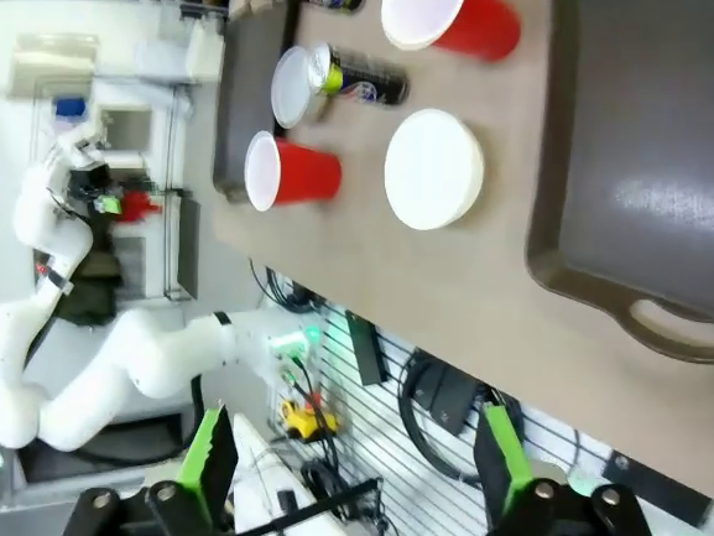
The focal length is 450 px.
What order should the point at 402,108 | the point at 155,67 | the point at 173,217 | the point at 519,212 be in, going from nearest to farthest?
the point at 519,212 → the point at 402,108 → the point at 155,67 → the point at 173,217

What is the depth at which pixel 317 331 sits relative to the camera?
3.067 feet

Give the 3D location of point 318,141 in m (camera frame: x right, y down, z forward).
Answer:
(-0.056, -0.188, 0.650)

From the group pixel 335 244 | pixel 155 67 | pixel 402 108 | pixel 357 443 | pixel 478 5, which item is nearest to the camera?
pixel 478 5

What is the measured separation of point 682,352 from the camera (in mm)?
254

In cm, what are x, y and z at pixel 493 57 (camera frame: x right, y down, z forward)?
(13.0, -20.2, 38.6)

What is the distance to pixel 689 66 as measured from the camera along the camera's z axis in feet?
0.816

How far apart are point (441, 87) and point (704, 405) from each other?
0.397 meters

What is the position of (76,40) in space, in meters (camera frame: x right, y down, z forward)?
(-2.258, -1.885, 2.820)

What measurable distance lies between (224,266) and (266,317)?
240.7cm

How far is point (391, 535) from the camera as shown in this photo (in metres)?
0.708

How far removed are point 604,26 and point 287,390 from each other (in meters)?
0.914

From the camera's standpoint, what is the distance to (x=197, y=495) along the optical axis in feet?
0.288

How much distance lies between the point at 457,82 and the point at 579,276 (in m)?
0.236

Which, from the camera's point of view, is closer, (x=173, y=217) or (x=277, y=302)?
(x=277, y=302)

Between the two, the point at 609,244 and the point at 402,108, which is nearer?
the point at 609,244

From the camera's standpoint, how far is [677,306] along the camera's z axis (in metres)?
0.279

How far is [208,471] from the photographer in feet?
0.330

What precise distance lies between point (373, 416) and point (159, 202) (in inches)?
141.14

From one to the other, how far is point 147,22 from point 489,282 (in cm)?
386.7

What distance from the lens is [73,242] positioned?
779 mm

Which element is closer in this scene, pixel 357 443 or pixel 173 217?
pixel 357 443

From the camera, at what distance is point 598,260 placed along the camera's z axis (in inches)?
13.13
